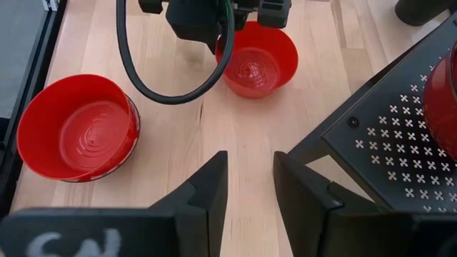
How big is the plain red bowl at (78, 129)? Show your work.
Real size ≈ 12.1 cm
Edges: (41, 91), (112, 169)
Size in the image = √((112 - 41)² + (169 - 91)²) = 105 px
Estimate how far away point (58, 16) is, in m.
0.393
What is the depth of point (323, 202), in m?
0.062
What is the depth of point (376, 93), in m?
0.205
